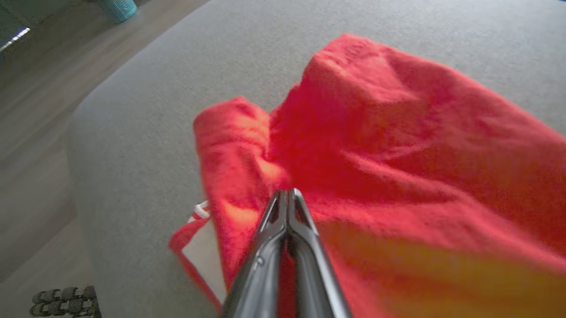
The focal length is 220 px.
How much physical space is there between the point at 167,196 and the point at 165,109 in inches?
4.61

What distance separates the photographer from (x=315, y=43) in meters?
0.21

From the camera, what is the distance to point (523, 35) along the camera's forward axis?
0.484 ft

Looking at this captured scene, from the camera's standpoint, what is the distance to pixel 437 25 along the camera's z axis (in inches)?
6.95

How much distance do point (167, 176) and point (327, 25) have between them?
0.717ft

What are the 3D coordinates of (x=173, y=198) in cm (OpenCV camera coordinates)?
(-9.4, 1.8, 18.6)

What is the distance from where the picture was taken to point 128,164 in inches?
8.94

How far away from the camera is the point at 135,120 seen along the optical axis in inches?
10.25

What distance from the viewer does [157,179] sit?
0.20m

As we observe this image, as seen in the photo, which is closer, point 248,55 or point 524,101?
point 524,101

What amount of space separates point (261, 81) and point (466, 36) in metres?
0.17

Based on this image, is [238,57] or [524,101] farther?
[238,57]

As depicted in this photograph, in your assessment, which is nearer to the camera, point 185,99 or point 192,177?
point 192,177

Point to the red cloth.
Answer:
(397, 132)

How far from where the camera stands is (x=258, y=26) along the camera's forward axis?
0.886ft

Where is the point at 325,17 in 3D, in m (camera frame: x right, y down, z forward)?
(0.045, -0.173, 0.234)

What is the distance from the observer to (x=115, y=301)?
0.550ft

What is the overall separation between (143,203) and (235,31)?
0.24m
